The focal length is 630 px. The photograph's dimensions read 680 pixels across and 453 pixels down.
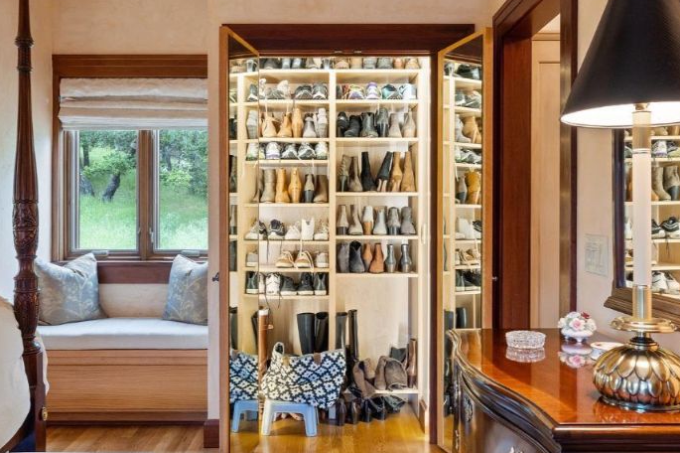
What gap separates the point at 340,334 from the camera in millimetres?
4007

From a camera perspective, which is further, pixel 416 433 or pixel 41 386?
pixel 416 433

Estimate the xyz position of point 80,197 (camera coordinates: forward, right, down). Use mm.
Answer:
(4171, -1736, -197)

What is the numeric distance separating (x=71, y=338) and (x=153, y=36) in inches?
76.0

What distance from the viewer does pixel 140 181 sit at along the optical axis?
415 centimetres

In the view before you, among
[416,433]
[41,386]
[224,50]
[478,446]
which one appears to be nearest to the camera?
[478,446]

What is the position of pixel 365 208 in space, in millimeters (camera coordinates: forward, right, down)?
(4037, 160, -119)

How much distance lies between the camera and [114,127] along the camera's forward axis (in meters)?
4.08

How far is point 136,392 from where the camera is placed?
359cm

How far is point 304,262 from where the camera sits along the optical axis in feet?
12.9

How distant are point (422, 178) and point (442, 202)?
0.52 metres

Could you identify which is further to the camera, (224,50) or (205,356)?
(205,356)

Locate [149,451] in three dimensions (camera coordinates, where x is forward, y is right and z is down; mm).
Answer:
(3300, -1006, 1181)

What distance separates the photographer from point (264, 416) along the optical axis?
3563mm

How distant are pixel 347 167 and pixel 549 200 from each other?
1.23 metres

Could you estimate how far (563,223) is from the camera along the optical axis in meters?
2.19

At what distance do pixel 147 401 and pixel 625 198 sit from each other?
2.85 m

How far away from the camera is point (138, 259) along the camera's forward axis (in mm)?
4108

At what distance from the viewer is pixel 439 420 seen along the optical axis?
130 inches

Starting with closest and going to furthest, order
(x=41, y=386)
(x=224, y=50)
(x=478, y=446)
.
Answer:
(x=478, y=446), (x=41, y=386), (x=224, y=50)

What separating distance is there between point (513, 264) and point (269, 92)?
190 centimetres

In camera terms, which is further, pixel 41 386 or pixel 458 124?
pixel 458 124

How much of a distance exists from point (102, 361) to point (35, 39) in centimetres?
196
